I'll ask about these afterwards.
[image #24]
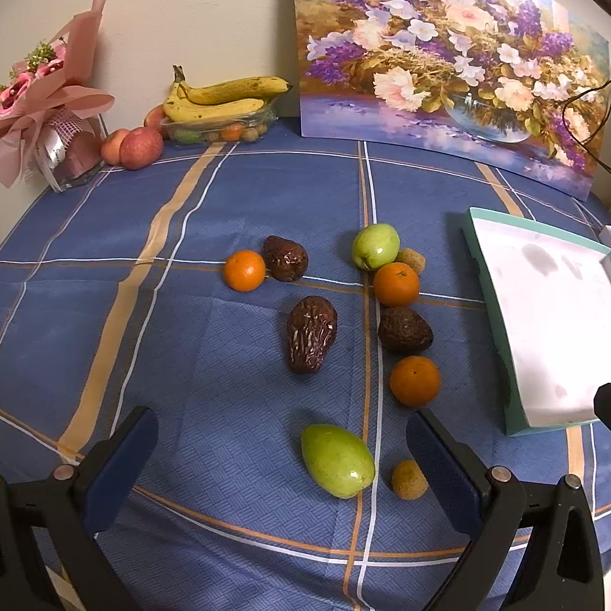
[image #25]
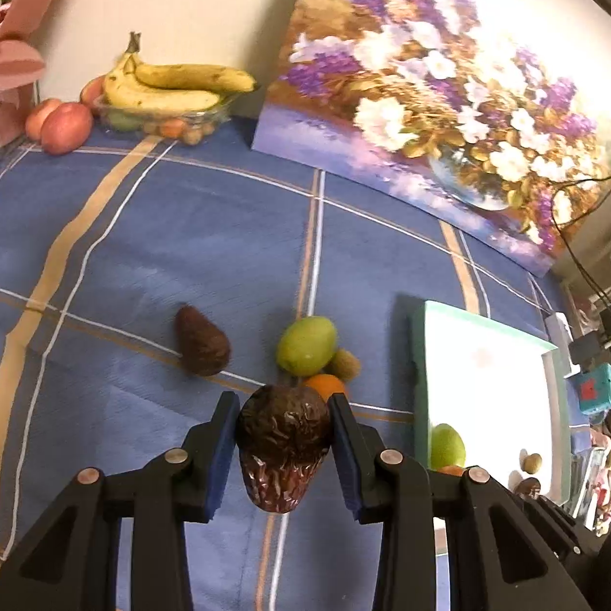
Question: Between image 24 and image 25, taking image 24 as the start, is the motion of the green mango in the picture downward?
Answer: no

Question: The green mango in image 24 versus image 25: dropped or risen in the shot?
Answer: dropped

